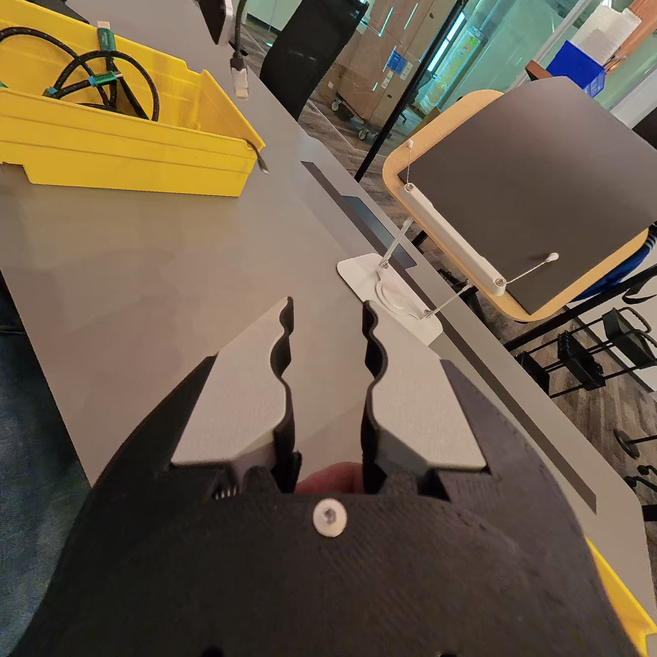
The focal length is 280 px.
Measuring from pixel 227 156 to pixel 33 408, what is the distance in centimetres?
38.2

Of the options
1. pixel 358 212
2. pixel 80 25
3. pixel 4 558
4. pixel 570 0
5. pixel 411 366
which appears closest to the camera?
pixel 411 366

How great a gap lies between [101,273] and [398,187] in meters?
0.41

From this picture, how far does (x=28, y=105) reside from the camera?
26.0 centimetres

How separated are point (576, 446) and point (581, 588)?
29.62 inches

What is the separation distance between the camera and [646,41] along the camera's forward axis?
253.3 cm

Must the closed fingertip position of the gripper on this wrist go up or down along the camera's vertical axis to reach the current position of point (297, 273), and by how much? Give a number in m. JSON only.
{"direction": "up", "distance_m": 0.076}

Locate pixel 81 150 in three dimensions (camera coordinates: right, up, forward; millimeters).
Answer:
(-279, 202, 312)

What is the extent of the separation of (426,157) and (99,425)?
526mm

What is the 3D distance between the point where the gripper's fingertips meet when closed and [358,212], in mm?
629

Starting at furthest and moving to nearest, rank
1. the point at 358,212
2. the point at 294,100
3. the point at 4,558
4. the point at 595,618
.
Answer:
1. the point at 294,100
2. the point at 358,212
3. the point at 4,558
4. the point at 595,618

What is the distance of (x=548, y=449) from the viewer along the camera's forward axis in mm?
525

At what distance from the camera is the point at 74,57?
360mm

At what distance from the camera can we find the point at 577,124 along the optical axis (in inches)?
17.15

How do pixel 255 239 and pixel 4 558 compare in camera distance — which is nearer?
pixel 4 558

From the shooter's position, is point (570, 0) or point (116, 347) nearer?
point (116, 347)

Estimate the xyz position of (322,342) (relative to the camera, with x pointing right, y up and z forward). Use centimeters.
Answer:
(-0.8, -2.0, 40.1)

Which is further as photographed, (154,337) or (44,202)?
(44,202)

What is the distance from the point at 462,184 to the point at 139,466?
495mm

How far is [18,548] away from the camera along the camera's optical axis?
0.670ft

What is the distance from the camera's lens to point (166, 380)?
271 mm

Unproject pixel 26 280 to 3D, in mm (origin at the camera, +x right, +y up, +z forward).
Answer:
(-286, 46, 261)

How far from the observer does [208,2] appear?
289 mm

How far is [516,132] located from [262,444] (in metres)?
0.57

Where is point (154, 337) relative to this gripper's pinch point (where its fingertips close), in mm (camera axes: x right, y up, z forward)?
(-183, -24, 137)

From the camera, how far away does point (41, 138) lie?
0.934 ft

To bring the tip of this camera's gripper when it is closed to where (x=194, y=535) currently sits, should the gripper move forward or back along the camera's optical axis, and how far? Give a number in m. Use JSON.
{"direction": "back", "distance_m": 0.106}
